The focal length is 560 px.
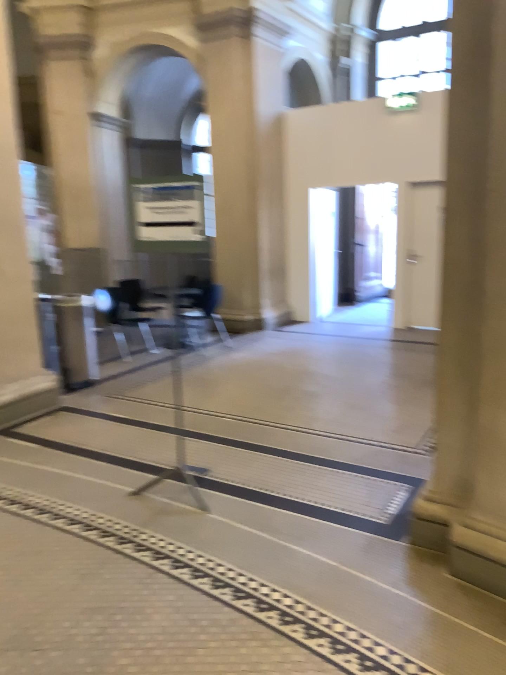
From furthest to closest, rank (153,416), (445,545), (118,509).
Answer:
1. (153,416)
2. (118,509)
3. (445,545)

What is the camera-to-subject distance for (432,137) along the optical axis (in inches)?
96.6

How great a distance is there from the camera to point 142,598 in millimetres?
2393

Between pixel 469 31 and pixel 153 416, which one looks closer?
pixel 469 31

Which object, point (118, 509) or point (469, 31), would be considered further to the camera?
point (118, 509)

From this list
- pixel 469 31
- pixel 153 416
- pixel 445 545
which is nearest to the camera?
pixel 469 31

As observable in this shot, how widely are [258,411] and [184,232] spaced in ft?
6.75

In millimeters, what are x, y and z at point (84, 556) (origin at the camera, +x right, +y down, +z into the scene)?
(-804, 1085, 2707)

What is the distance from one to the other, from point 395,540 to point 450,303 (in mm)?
1191

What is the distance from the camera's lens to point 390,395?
485 centimetres

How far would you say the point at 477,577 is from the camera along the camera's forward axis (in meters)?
2.38

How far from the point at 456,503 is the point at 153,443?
2198 millimetres

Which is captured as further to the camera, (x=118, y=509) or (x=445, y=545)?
(x=118, y=509)

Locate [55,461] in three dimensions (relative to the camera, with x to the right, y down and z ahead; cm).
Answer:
(-133, 89, 381)

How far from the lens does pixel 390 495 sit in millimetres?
3191

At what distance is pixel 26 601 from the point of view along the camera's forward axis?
2.40 m

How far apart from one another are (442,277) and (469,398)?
0.56 metres

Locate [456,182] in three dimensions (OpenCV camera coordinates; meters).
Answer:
(0.87, -0.63, 2.41)

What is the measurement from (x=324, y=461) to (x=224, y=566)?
1.27 metres

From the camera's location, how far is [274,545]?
2740 millimetres

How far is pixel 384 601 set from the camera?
7.59 feet

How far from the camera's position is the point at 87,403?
495 centimetres

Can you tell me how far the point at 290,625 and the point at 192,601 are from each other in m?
0.43
